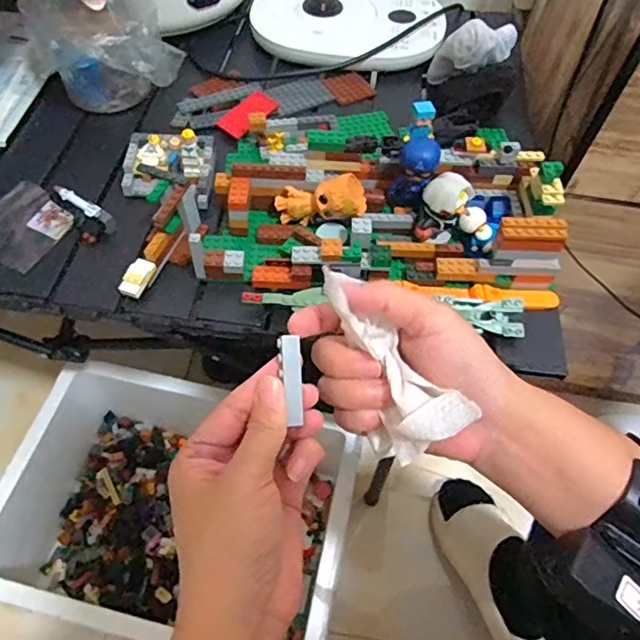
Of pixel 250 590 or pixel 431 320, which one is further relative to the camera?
pixel 431 320

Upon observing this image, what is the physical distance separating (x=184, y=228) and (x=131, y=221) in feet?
0.21

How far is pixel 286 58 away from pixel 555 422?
20.46 inches

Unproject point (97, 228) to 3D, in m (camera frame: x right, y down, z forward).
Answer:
(-0.194, -0.080, 0.463)

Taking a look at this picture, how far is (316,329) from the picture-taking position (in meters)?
0.31

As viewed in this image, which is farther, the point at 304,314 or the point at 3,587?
the point at 3,587

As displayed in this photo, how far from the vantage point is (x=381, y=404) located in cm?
29.9

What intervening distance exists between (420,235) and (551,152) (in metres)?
0.24

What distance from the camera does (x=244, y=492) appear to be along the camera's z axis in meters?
0.25

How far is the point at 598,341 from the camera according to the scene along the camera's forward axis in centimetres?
79.6

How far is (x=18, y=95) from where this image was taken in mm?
564

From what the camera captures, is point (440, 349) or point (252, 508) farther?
point (440, 349)

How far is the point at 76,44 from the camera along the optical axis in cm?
48.3

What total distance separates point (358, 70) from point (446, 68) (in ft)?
0.34

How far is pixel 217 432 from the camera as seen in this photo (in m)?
0.28

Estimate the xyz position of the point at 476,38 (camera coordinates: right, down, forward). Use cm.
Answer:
(15.6, -28.0, 53.4)

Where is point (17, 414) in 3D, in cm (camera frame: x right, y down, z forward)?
(-50.5, 15.8, 89.0)

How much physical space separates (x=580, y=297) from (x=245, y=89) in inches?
19.58

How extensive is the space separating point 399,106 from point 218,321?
0.38 m

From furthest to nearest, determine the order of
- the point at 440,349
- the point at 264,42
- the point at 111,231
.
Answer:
the point at 264,42, the point at 111,231, the point at 440,349

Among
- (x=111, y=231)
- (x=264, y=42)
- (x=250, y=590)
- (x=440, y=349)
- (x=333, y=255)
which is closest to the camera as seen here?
(x=250, y=590)

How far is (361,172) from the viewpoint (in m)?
0.48

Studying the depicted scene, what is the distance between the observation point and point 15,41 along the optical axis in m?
0.61
